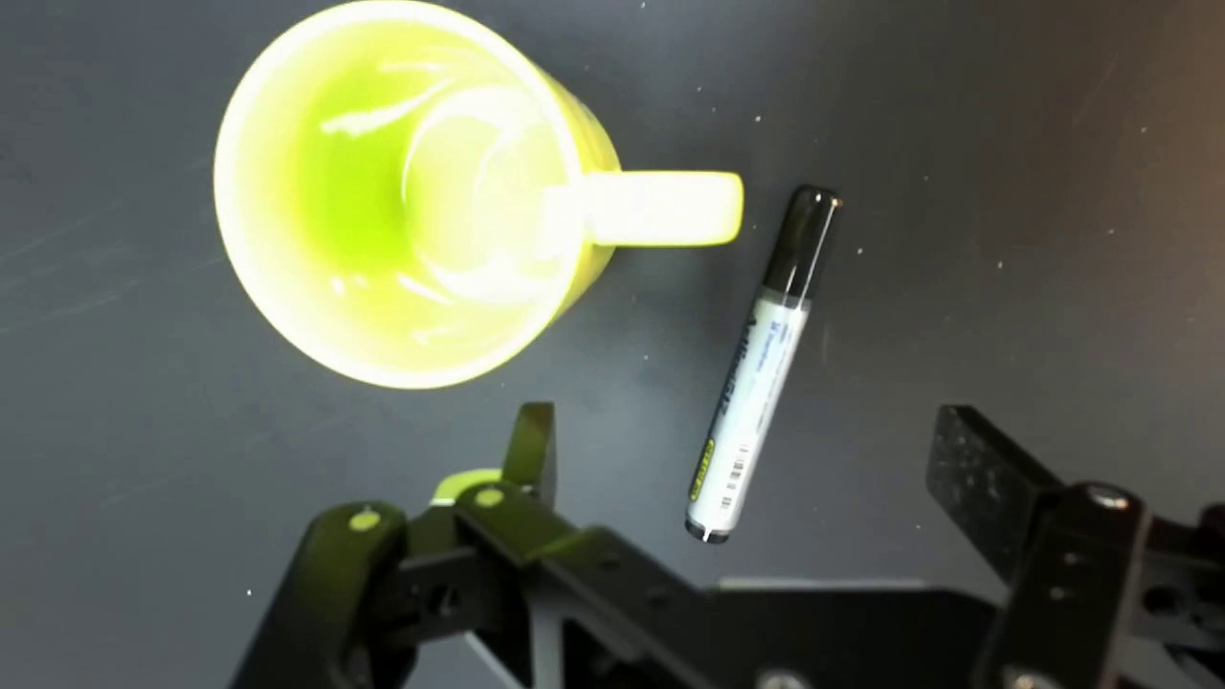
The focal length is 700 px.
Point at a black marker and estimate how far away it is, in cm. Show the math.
Location: (761, 366)
Endpoints: (701, 539), (822, 188)
Size in pixels = sqrt((822 - 701)^2 + (539 - 188)^2) = 371 px
Actual size ≈ 12.8 cm
Distance from the camera = focal length * actual size / size in pixels = 700 * 12.8 / 371 = 24.2 cm
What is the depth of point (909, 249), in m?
0.239
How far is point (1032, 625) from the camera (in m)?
0.078
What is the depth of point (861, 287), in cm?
24.4
